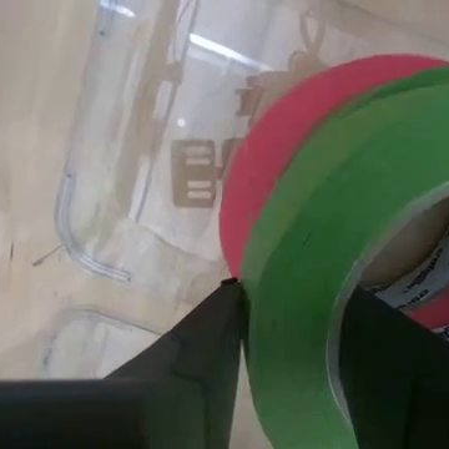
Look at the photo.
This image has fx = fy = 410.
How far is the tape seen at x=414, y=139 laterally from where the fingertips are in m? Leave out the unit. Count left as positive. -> -0.022
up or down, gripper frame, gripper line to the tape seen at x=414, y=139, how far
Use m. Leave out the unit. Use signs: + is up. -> 0.044
